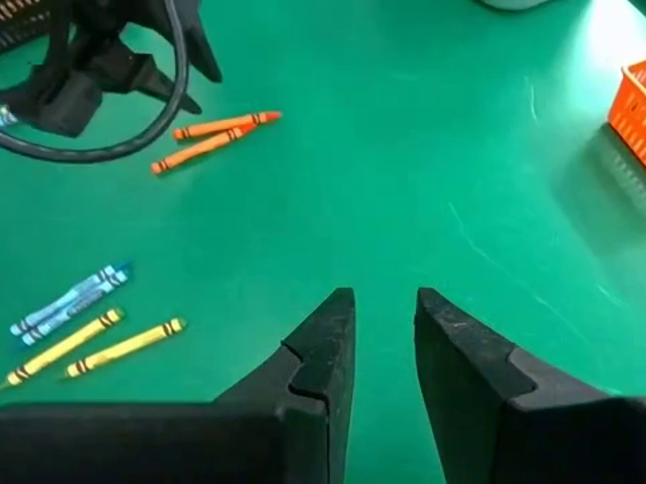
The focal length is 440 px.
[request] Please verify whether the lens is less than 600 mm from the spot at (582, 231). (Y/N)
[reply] Y.
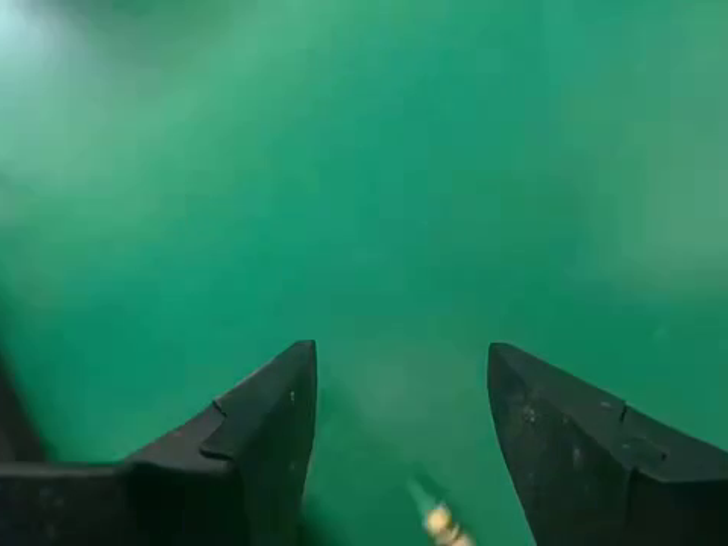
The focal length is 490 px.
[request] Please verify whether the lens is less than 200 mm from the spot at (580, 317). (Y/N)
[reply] Y.
